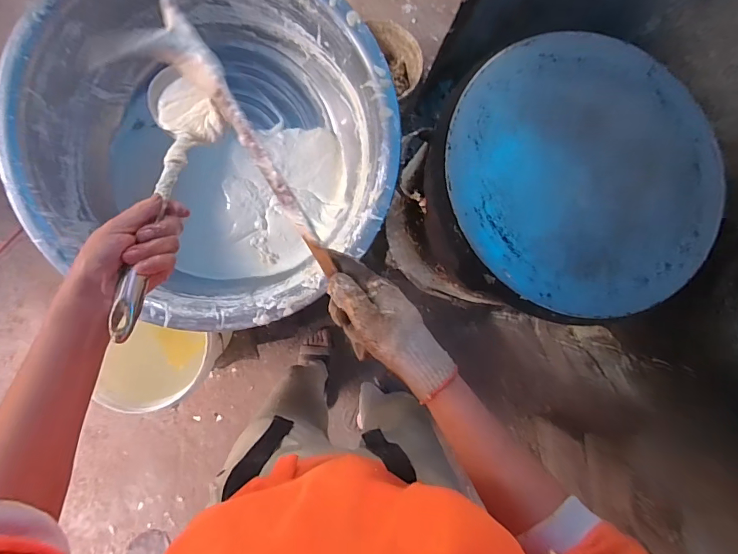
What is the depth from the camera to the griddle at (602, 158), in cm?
55.7
